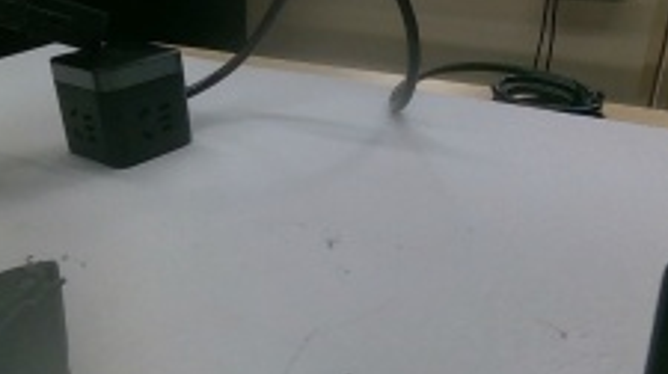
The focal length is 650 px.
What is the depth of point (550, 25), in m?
1.400
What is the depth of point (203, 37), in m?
1.374
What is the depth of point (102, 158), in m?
0.370
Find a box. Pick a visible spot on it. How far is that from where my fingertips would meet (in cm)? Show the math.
Where the fingertips would meet: at (346, 283), depth ≈ 11.2 cm
Box: at (120, 99), depth ≈ 35.1 cm
Ahead = object depth − fingertip depth = 35.1 − 11.2 = 23.9 cm
Right of the fingertips ≈ -10.4 cm
Down from the fingertips ≈ -8.6 cm
Distance = √(ahead² + right² + down²) = √(23.9² + (-10.4)² + (-8.6)²) = 27.4 cm
